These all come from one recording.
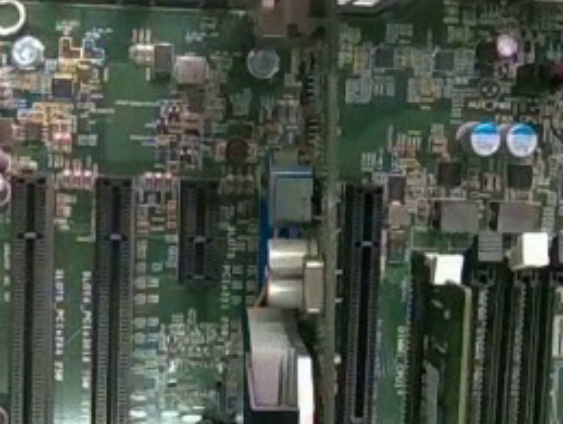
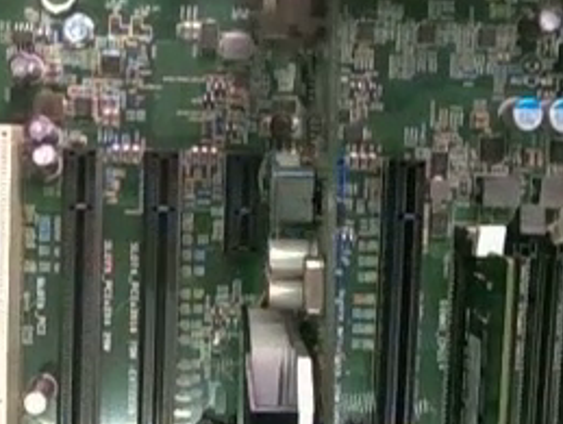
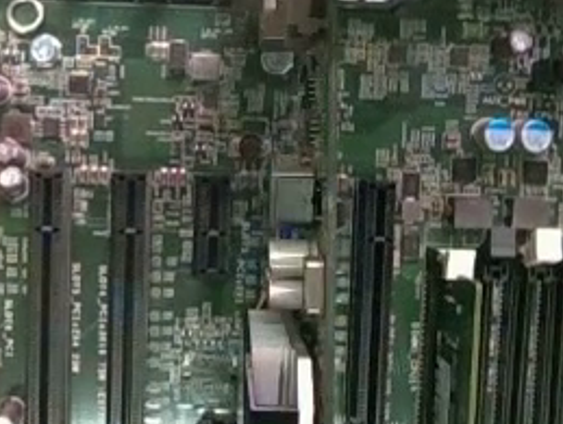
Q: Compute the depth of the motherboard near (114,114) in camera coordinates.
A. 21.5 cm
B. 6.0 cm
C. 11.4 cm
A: A
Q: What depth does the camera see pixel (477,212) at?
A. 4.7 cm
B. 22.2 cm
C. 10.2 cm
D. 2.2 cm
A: B
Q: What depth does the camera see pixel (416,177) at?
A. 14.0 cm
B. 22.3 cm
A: B
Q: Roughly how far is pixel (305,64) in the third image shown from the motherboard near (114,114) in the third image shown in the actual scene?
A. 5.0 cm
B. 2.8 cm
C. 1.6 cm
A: A
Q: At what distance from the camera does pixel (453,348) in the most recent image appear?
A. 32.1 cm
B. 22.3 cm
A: B
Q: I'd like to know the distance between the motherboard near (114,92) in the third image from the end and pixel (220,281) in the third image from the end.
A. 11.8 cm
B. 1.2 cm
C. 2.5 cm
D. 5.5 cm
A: D
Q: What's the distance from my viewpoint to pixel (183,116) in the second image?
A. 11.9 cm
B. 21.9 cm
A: B
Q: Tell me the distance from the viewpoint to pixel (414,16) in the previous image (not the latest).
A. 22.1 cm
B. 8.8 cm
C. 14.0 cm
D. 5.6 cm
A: A
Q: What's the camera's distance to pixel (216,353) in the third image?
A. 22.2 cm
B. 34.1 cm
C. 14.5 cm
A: A
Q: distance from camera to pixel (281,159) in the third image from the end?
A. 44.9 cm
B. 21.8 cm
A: B
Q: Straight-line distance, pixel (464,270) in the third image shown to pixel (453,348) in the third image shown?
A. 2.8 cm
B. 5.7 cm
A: A
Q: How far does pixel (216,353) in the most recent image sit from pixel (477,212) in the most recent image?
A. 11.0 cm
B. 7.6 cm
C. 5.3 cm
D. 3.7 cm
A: B
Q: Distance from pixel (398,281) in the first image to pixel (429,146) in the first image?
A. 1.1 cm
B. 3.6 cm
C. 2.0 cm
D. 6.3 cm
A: B
